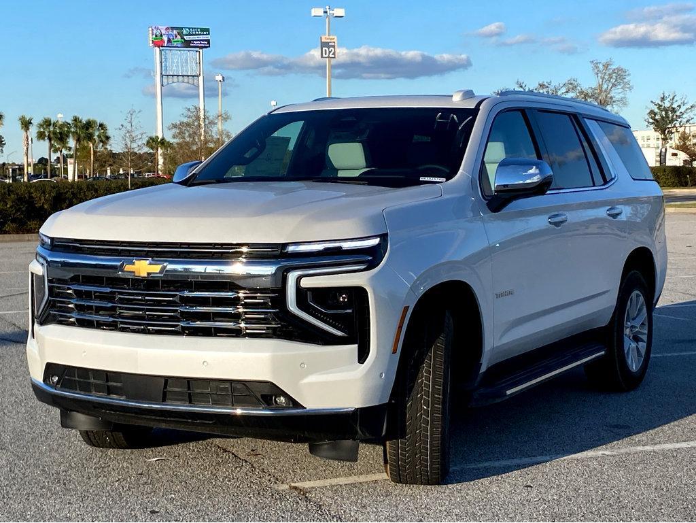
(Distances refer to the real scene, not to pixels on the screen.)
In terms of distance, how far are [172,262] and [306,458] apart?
151 centimetres

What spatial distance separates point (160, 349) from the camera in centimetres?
408

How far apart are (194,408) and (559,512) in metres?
1.69

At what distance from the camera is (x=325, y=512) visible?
4.20 metres

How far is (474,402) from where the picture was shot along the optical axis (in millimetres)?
4871

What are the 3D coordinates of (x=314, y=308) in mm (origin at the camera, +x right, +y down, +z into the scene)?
(-143, 200, 4020)

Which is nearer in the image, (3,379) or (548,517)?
(548,517)

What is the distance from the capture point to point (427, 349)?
14.4 feet

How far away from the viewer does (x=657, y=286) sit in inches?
294

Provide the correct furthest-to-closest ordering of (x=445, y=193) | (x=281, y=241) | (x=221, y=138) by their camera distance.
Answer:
1. (x=221, y=138)
2. (x=445, y=193)
3. (x=281, y=241)

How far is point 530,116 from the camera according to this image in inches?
241

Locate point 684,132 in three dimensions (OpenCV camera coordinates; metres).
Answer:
(26.52, -10.17, 74.31)

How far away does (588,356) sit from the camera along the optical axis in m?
6.08

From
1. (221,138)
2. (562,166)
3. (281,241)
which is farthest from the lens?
(221,138)

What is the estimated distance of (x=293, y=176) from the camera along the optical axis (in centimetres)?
546

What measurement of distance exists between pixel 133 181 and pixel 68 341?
28.9 meters

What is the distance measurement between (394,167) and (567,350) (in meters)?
1.73

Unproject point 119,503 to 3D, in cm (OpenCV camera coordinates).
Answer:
(-105, 111, 432)

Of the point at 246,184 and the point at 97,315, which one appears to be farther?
the point at 246,184

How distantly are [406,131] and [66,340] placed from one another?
2368mm

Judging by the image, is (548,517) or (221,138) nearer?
(548,517)

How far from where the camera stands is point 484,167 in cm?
535

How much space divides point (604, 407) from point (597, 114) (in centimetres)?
222
